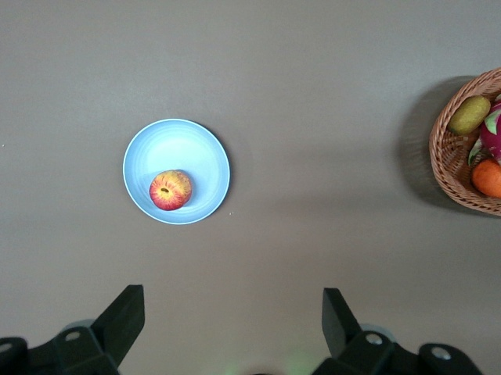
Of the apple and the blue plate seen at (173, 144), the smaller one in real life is the apple.
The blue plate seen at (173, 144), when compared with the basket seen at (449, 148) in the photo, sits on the left.
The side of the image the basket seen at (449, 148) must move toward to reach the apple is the left.
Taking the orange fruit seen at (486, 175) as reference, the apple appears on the left side in the photo.
